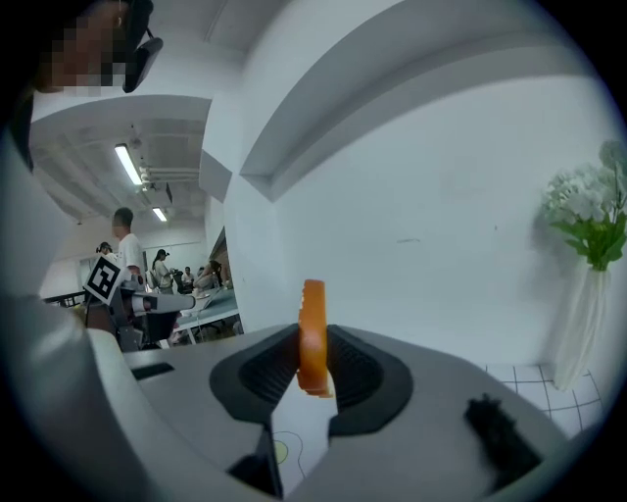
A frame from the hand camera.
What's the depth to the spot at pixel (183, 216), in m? 4.625 meters.
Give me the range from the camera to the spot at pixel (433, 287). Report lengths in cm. 26.3 centimeters.
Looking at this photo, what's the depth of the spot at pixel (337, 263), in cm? 46.0 centimeters.
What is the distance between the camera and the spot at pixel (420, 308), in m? 0.284 meters.
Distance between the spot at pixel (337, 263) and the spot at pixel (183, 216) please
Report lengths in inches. 269.3 inches.
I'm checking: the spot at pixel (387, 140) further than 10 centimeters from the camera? Yes.
